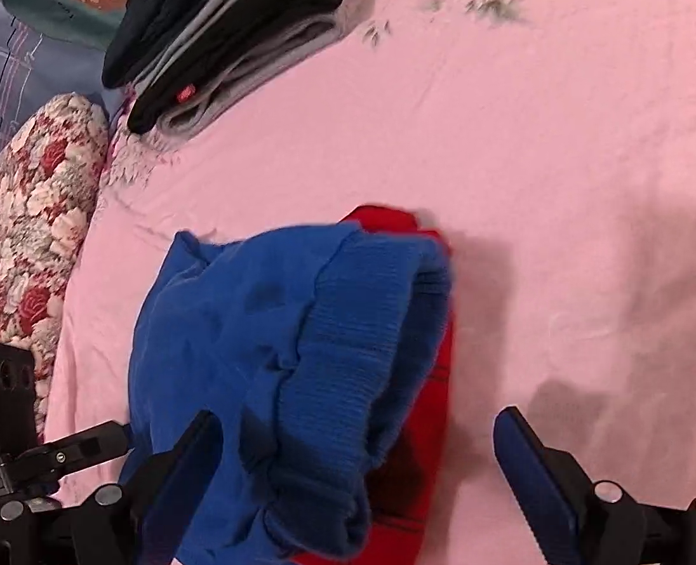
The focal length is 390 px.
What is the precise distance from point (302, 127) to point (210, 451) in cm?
25.9

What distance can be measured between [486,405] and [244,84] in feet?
1.228

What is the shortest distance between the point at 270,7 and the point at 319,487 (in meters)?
0.345

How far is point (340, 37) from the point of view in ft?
1.021

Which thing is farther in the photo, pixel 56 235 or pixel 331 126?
pixel 56 235

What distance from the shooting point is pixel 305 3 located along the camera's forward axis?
0.899 feet

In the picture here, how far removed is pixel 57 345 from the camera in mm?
503

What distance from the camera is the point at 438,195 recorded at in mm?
198

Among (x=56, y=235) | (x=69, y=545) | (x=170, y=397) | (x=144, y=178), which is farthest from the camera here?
(x=56, y=235)

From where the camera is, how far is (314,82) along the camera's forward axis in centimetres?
31.1

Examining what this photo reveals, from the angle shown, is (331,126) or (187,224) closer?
(331,126)

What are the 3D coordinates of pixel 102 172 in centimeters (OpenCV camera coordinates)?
(-45.6, -21.1, 60.5)

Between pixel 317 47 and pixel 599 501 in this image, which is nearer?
pixel 599 501

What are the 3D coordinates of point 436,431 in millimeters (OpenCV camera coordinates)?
(34, 57, 140)

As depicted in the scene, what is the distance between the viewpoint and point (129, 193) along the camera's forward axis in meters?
0.491

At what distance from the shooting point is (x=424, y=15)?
0.868 feet

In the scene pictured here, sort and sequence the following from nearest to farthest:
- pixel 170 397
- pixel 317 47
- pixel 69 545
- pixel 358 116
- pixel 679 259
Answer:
pixel 69 545
pixel 679 259
pixel 170 397
pixel 358 116
pixel 317 47

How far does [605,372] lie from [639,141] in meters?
0.115

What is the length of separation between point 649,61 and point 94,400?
0.575 m

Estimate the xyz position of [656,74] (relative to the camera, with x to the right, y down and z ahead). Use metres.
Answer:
(0.171, -0.122, 0.145)

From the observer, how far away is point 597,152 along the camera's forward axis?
154 mm

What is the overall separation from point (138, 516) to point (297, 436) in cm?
5.6

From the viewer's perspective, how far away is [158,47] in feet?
1.004
